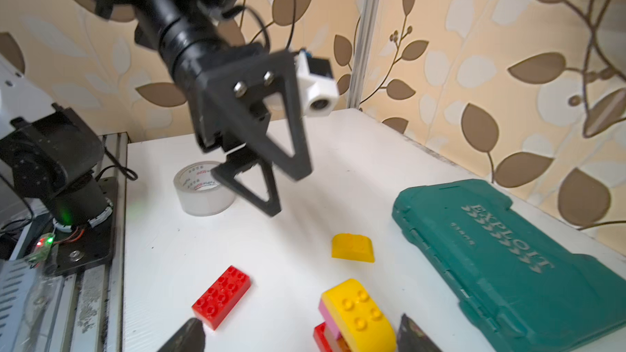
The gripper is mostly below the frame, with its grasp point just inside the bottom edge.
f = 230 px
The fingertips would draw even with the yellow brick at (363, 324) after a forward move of 61 mm.
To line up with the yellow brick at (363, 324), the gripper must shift right.
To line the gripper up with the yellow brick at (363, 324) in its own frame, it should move 48 mm right and 74 mm down.
